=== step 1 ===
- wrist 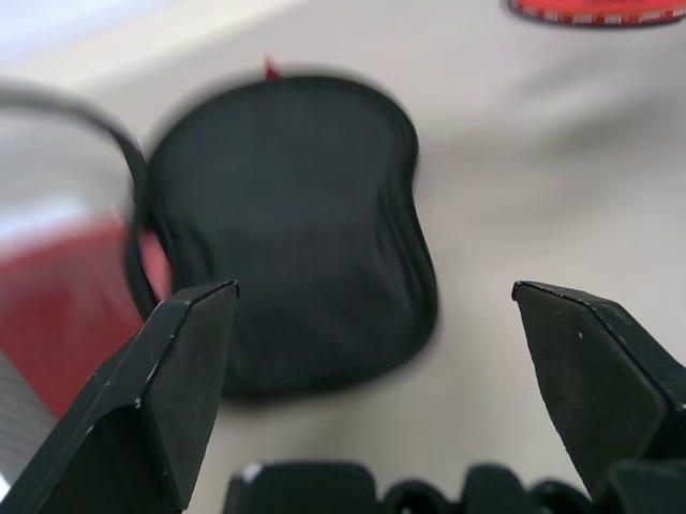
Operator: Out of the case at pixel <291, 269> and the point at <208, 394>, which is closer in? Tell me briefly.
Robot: Going with the point at <208, 394>.
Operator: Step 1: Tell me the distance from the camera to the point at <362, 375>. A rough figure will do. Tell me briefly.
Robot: Close to 18 cm.
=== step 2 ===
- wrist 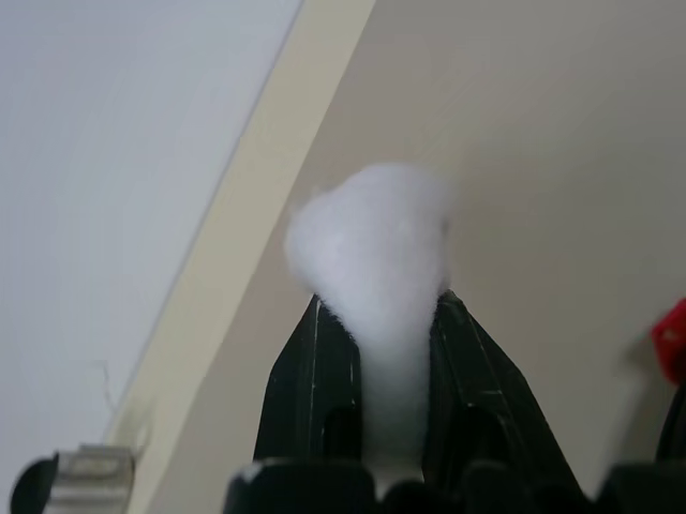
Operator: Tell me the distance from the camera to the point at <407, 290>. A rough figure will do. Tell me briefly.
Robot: It's roughly 7 cm from the lens.
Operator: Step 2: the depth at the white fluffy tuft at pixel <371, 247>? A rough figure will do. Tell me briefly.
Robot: I'd estimate 7 cm.
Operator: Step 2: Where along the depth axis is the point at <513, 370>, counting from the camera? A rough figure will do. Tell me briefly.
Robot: 6 cm.
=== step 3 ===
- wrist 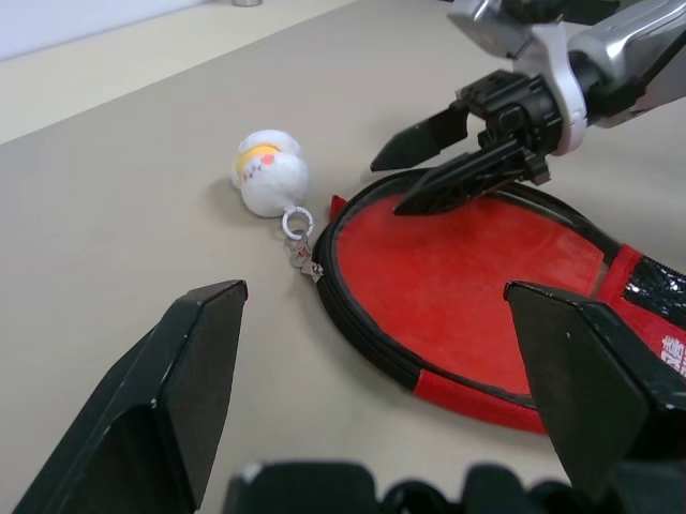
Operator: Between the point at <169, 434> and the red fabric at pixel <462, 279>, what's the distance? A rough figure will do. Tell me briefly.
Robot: 21 cm
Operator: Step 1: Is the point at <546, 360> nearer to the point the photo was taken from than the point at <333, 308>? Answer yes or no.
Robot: Yes.
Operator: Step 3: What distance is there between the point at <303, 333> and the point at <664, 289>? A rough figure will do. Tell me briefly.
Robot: About 21 cm apart.
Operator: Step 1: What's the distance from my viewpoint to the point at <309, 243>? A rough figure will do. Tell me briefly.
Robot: Around 22 cm.
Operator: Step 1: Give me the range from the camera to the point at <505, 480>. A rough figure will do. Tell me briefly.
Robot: 6 cm, roughly.
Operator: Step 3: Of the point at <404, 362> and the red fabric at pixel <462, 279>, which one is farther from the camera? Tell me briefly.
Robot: The red fabric at pixel <462, 279> is deeper.
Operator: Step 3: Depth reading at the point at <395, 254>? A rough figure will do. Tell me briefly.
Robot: Its depth is about 26 cm.
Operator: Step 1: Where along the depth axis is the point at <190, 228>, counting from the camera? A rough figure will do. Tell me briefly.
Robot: Looks like 24 cm.
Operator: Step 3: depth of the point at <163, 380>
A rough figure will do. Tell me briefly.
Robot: 6 cm.
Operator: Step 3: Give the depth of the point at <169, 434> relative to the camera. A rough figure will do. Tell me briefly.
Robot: About 6 cm.
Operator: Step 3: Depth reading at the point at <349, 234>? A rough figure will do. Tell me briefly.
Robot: Maybe 27 cm.
